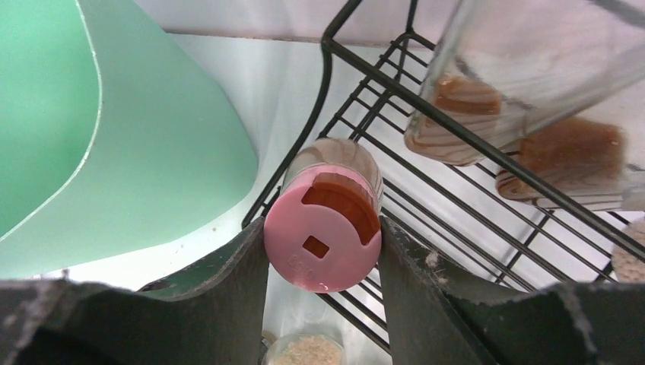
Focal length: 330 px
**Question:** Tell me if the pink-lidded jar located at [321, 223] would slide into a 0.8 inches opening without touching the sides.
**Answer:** No.

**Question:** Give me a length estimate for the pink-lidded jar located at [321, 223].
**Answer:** It comes to about 2.8 inches.

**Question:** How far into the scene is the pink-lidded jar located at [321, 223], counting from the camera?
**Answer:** It's about 4.8 inches away.

